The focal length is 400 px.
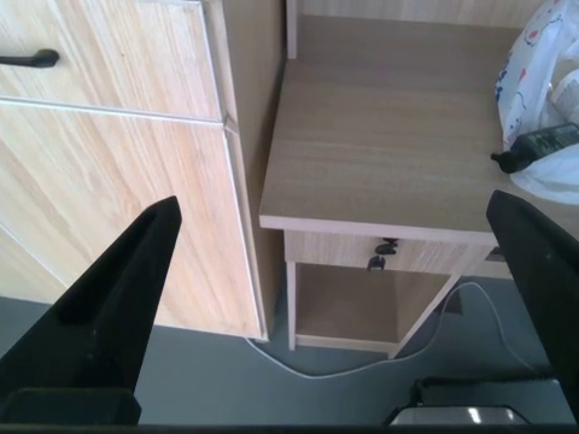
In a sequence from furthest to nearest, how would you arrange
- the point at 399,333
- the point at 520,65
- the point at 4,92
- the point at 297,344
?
the point at 297,344 > the point at 399,333 > the point at 520,65 > the point at 4,92

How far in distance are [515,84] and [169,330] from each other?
3.194 ft

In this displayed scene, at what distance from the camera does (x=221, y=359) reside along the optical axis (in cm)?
105.1

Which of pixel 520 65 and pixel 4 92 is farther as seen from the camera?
pixel 520 65

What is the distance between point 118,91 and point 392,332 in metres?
0.82

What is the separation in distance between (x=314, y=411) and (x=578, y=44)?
90.6 cm

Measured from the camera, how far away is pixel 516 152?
1.675 feet

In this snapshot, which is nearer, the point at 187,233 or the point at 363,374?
the point at 187,233

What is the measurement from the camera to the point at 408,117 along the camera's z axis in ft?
1.93

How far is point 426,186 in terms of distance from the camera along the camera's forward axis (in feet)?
1.68

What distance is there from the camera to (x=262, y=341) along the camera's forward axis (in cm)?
107.7

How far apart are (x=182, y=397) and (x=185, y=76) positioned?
33.99 inches

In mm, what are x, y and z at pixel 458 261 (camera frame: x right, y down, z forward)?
(235, 62, 562)

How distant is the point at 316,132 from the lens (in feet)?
1.86

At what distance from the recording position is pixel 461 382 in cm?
101.1

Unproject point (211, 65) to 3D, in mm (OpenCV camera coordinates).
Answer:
(-70, -135, 363)

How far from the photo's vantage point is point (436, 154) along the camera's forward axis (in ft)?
1.79

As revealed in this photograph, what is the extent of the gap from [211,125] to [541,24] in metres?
0.46

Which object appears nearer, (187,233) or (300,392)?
(187,233)

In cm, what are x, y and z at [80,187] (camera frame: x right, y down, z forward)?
(-28.8, -4.0, 55.5)

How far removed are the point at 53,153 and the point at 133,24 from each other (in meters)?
0.24

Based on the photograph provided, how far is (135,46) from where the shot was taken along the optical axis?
35.9 centimetres

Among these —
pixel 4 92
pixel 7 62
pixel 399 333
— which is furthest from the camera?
pixel 399 333
